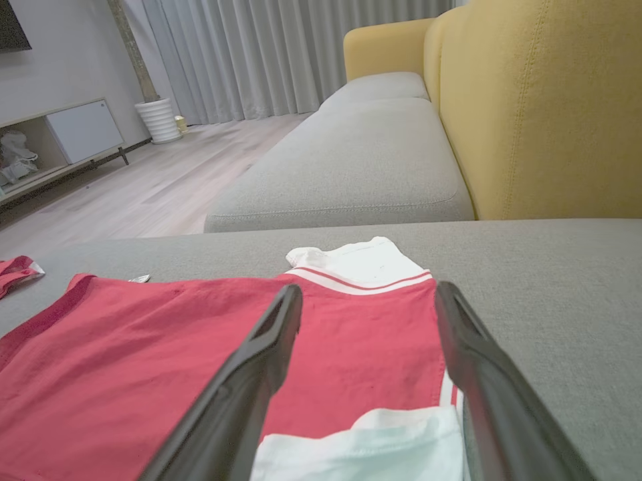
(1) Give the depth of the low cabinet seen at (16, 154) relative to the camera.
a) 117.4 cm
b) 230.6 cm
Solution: b) 230.6 cm
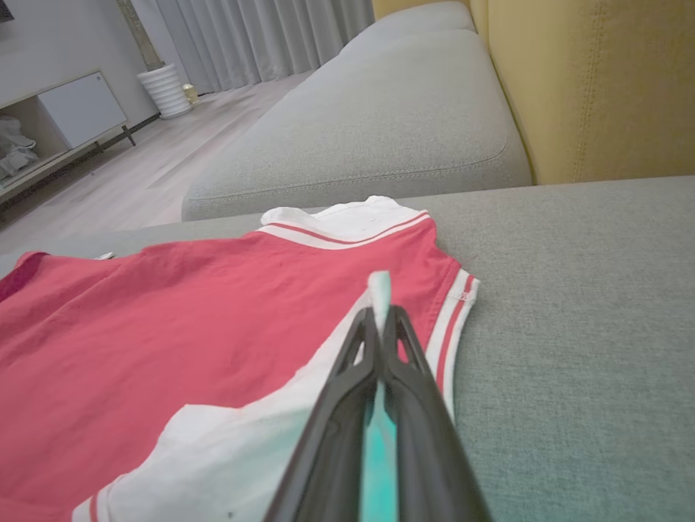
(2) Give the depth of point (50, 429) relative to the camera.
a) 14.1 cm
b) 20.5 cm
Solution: b) 20.5 cm
